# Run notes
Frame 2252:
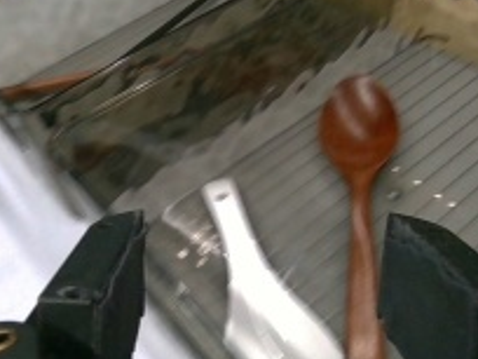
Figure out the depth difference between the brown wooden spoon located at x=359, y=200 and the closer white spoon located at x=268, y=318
3.4 cm
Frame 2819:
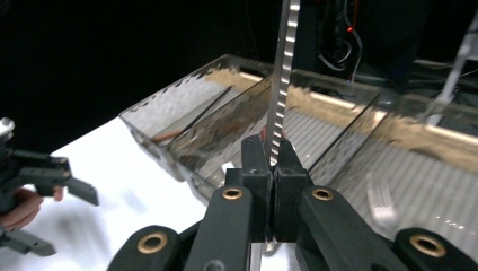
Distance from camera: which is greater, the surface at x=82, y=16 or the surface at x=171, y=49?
the surface at x=171, y=49
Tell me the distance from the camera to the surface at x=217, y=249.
5.0 cm
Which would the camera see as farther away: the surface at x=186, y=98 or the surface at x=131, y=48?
the surface at x=131, y=48
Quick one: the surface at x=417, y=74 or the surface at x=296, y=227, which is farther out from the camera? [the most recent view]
the surface at x=417, y=74
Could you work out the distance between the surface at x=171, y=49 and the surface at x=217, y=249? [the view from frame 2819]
114.6 cm
